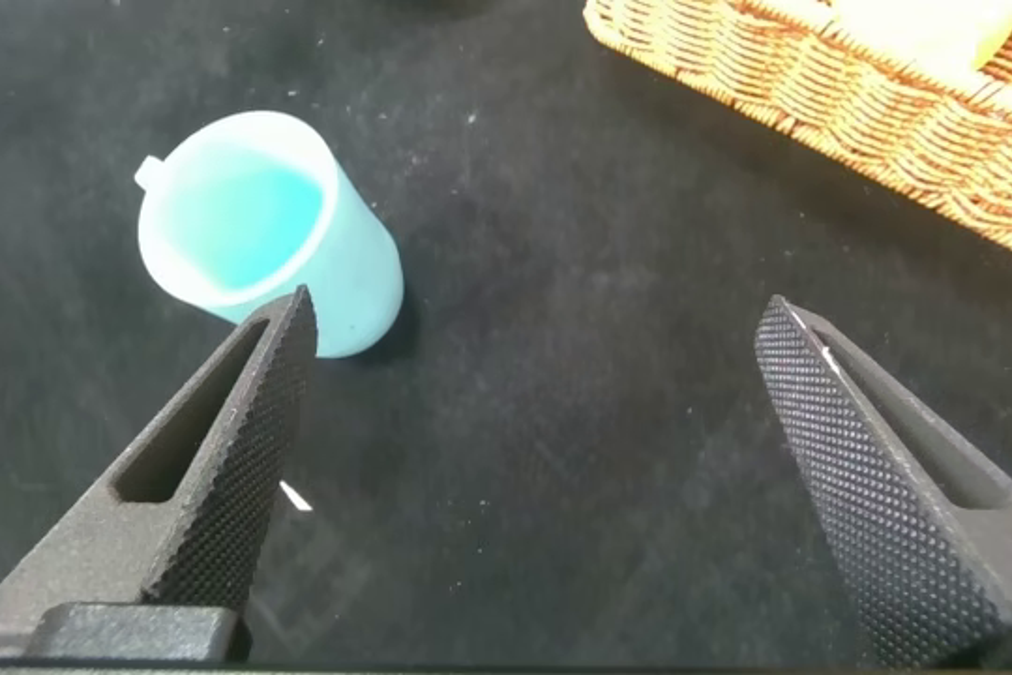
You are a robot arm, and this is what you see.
The true length of the mug, not its pixel size, is 109 mm.
The mug is at a depth of 262 mm.
The physical width of the mug comes out to 72 mm.
